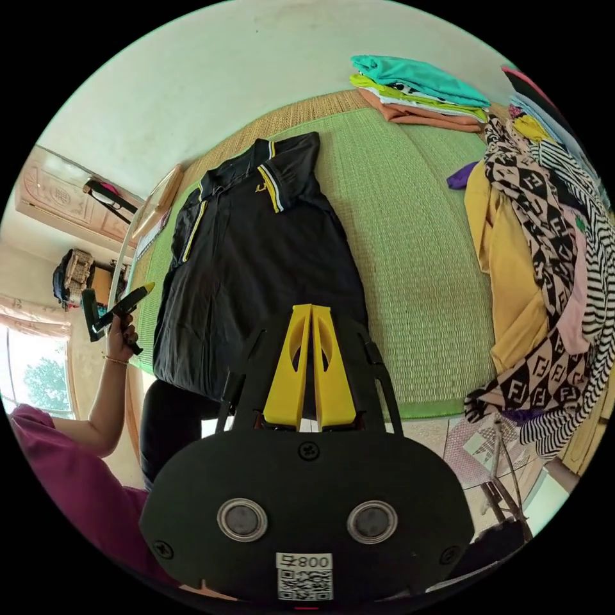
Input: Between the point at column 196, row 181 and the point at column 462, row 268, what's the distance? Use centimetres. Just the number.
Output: 88.0
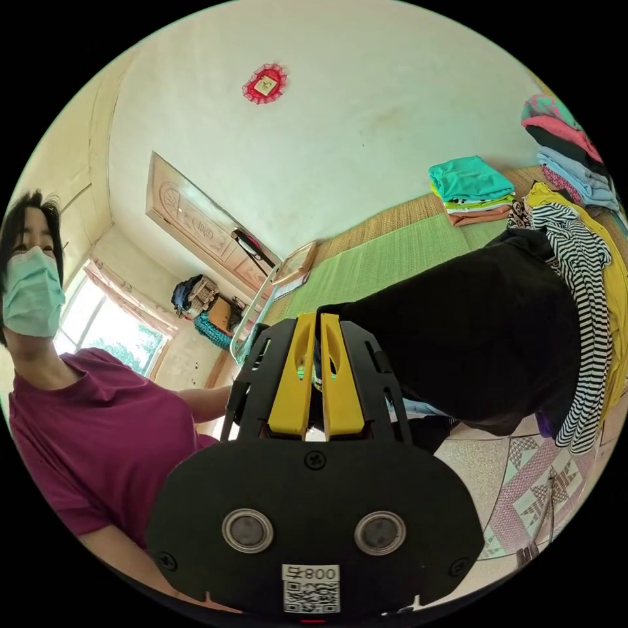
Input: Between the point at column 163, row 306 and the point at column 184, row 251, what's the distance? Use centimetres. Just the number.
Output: 129.8
